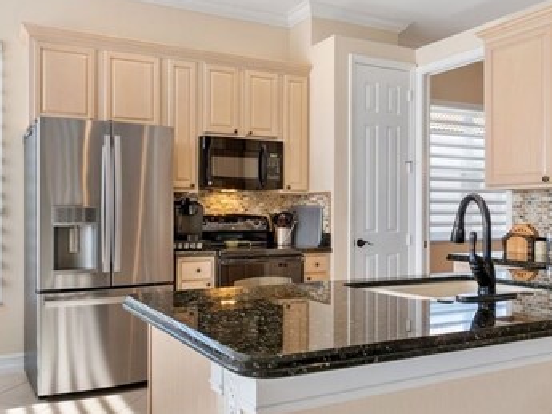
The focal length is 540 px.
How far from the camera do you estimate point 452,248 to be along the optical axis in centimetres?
635

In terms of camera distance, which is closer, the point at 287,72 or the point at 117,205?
the point at 117,205

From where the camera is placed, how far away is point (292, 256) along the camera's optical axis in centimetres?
440

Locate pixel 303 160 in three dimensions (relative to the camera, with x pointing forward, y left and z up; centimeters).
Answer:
(487, -23, 41)

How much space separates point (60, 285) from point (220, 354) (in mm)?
2697

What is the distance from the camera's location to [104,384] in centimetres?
355

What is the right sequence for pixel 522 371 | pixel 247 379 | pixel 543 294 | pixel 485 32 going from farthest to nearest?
pixel 485 32
pixel 543 294
pixel 522 371
pixel 247 379

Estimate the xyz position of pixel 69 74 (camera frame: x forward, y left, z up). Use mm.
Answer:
(3770, 1499, 963)

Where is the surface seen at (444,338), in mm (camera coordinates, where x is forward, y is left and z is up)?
(1221, -363, -288)

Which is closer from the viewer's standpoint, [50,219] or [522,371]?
[522,371]

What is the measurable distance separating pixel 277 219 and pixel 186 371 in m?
3.39

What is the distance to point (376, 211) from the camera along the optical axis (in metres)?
4.89

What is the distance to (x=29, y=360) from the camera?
360cm

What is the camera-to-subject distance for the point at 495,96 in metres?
3.92

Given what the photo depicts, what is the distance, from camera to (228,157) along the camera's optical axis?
14.4ft

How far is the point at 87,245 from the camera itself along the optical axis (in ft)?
11.6

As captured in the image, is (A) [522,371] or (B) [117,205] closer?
(A) [522,371]

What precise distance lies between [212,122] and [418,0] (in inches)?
84.8

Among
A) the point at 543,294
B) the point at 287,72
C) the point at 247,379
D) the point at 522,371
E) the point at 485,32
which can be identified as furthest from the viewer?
the point at 287,72

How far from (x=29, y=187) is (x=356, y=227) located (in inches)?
105

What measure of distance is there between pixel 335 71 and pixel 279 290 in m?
3.15

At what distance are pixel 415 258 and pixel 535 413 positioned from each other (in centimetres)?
356

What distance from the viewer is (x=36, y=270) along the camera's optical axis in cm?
337
